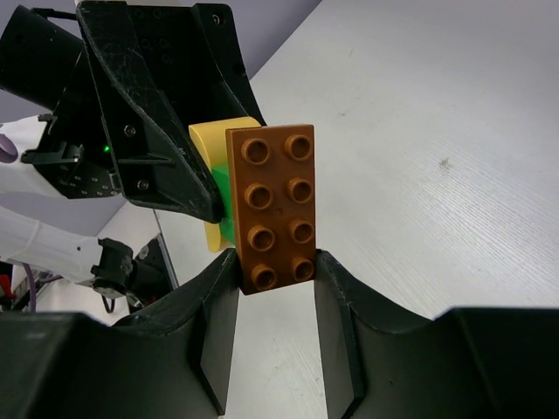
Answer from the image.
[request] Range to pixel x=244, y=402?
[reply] About 44.7 cm
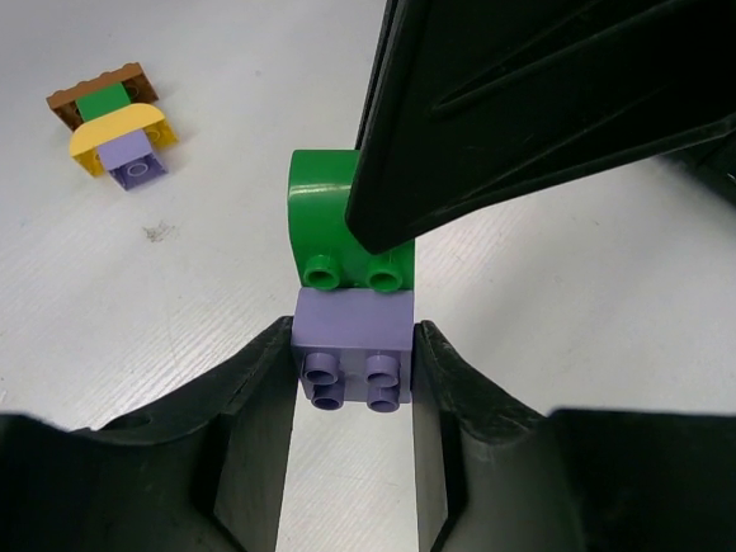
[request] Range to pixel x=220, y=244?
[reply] About 33.1 cm
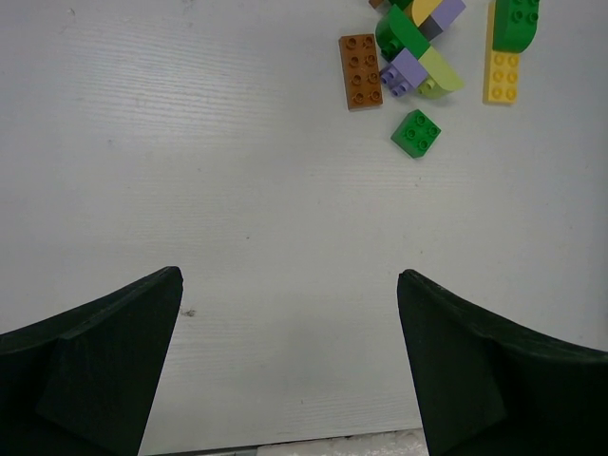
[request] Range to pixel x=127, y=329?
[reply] About 10.4 cm
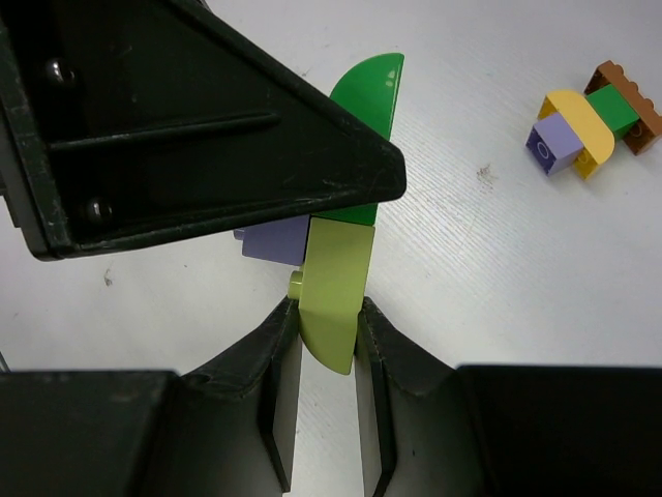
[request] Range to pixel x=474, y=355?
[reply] About 29.0 cm
